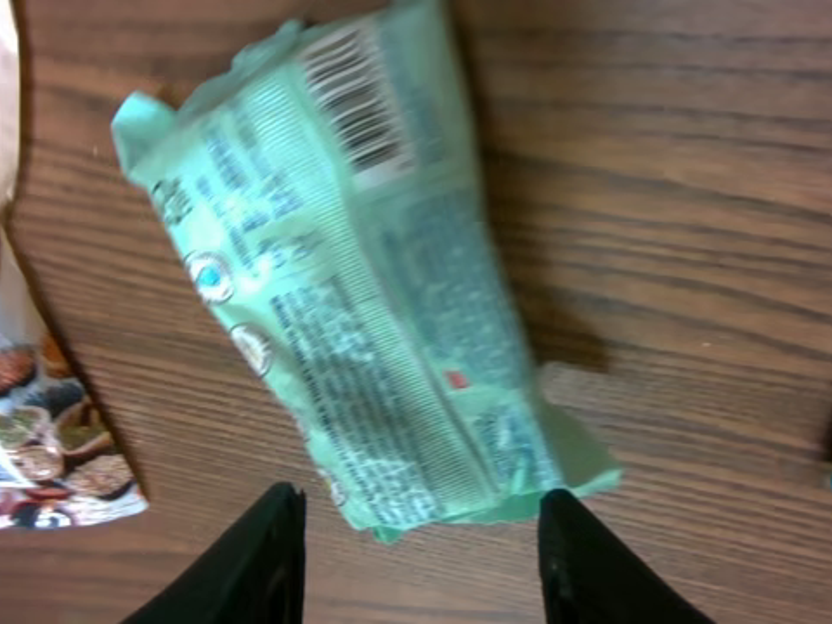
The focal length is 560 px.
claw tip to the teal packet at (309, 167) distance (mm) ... 68
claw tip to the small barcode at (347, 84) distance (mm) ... 78
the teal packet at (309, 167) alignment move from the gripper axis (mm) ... 25 left / 51 up
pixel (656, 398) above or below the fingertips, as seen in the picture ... above
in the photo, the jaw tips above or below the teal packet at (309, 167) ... below
